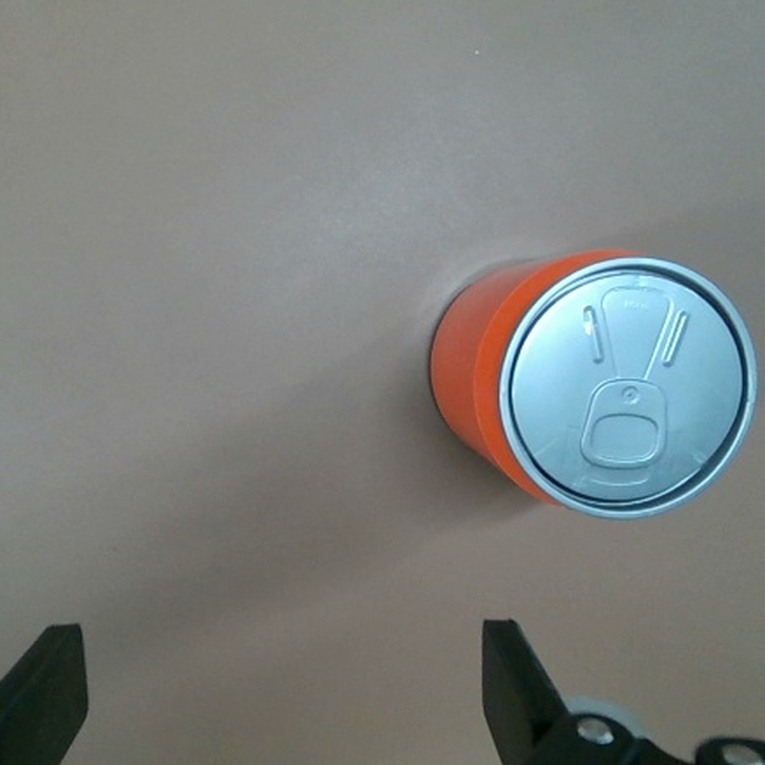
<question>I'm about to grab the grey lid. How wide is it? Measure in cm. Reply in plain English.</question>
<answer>From the image, the width of the grey lid is estimated at 16.2 centimetres.</answer>
